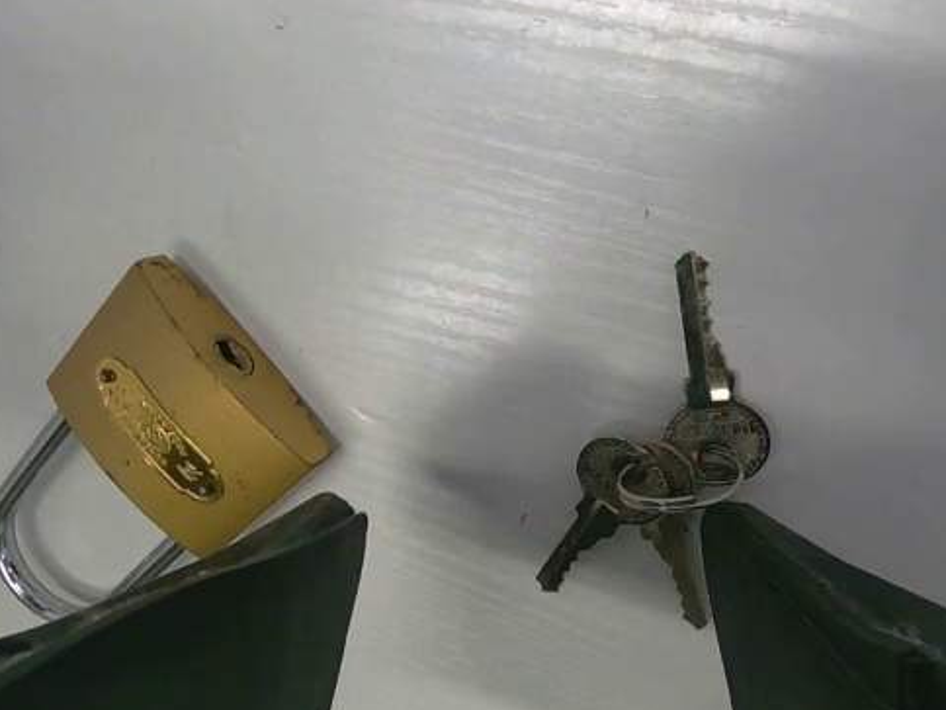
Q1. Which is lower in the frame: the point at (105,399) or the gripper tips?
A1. The gripper tips

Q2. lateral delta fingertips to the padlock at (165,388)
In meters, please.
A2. Left: 0.078 m

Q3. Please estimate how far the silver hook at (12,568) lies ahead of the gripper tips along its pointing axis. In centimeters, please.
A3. 2.3 cm

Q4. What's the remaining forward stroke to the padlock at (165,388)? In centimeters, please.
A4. 2.7 cm

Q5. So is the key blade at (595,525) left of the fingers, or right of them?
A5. Right

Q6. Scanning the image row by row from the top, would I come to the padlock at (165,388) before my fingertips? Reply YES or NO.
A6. YES

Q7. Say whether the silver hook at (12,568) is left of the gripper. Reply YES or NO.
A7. YES

